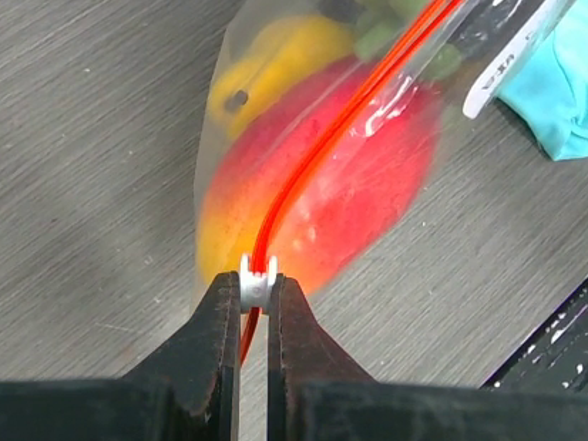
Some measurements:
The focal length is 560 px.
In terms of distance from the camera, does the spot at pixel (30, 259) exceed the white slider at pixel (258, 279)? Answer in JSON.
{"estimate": true}
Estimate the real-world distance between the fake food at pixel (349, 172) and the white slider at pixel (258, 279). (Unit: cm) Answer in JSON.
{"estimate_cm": 4.8}
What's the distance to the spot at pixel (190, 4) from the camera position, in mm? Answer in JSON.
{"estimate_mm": 336}
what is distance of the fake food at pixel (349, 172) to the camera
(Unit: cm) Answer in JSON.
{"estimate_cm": 16.8}
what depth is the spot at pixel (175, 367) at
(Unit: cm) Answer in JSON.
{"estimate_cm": 8.4}
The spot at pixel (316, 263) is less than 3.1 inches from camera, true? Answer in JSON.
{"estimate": false}
